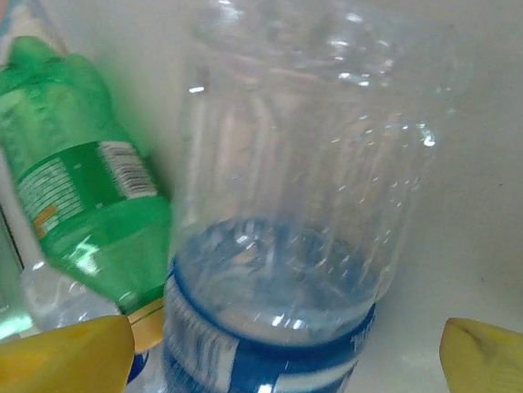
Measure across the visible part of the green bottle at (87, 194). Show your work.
Real size ~ 13.9 cm
Edge pixels: (11, 52), (151, 313)
Apparent size = sqrt((151 - 11)**2 + (313 - 52)**2) = 296 px
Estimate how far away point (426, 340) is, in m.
0.118
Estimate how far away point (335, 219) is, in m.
0.130
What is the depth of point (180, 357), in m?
0.095
